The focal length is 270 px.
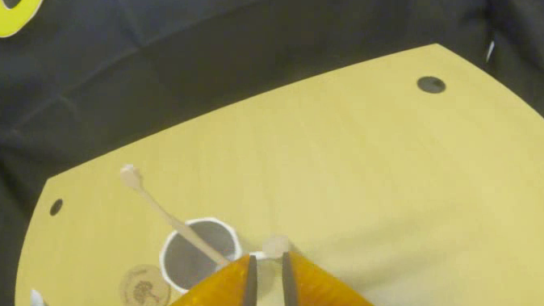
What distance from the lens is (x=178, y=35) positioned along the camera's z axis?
465 mm

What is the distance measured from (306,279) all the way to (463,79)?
0.495 meters

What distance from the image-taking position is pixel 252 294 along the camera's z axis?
0.342ft

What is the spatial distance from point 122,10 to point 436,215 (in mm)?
671

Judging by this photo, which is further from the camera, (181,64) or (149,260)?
(181,64)

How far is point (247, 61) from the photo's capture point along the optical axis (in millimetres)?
530

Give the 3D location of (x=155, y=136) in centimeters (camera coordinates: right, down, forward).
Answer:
(-25.5, -3.9, 52.4)

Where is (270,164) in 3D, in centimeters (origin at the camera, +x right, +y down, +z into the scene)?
(-0.2, 1.9, 37.2)

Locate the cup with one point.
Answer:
(198, 255)

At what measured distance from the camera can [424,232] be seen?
9.18 inches

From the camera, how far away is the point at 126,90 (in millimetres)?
526

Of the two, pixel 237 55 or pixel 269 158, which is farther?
pixel 237 55

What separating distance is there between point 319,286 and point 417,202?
213mm

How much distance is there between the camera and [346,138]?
0.366 m

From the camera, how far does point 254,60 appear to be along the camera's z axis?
0.530m

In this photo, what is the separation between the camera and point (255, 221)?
1.015 feet

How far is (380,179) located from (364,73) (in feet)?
0.941

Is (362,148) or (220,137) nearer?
(362,148)
